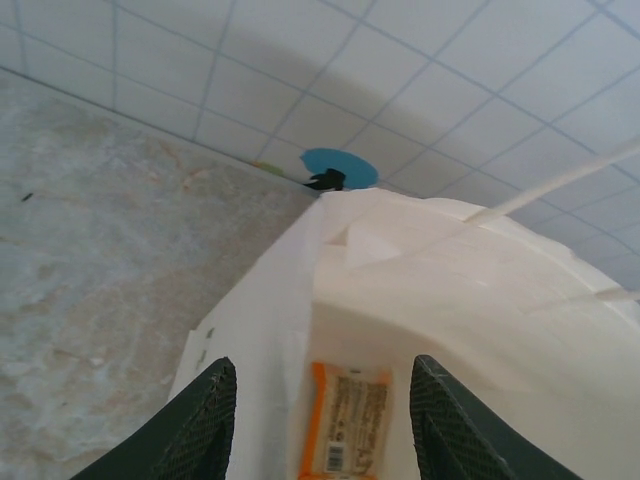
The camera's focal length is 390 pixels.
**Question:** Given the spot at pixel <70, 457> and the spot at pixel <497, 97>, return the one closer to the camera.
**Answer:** The spot at pixel <70, 457>.

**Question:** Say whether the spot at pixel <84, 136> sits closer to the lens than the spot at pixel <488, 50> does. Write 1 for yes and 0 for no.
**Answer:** 0

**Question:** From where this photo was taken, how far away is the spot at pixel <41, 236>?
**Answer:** 30.7cm.

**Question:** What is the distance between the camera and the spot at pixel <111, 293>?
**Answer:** 31.6cm.

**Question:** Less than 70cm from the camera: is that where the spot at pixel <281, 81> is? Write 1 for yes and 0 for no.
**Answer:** 1

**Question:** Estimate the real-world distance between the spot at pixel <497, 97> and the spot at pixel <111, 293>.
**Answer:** 35.1cm.

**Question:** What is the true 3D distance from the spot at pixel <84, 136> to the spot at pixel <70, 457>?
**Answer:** 25.9cm.

